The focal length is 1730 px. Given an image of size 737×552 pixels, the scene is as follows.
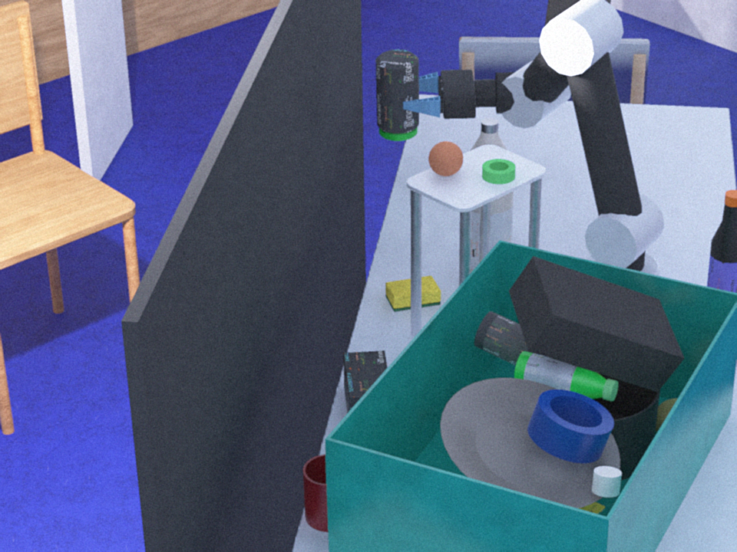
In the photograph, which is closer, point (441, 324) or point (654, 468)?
point (654, 468)

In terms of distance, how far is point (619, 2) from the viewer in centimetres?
621.6

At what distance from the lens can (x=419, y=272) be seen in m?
2.870

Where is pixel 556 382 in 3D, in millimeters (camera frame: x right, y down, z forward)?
(273, 155, 2513)

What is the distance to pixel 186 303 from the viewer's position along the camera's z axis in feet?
7.424

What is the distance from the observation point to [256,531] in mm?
2846

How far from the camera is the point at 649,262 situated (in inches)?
120.72

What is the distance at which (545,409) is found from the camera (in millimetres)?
2357

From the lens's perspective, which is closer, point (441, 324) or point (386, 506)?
point (386, 506)

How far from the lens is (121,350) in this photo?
432.5 centimetres

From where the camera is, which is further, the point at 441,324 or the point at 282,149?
the point at 282,149

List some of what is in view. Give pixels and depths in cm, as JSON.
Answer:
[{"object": "ball", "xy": [445, 159], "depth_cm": 276.2}, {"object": "sponge", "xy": [403, 294], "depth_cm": 299.5}]

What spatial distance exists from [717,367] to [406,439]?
472 mm

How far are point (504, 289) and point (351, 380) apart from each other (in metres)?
0.304

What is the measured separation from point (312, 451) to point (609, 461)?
1.103m

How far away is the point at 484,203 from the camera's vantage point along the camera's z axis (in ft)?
8.944

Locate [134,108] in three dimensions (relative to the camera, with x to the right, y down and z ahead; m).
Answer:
(-0.753, -0.541, 5.565)

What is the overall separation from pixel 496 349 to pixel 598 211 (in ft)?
1.643
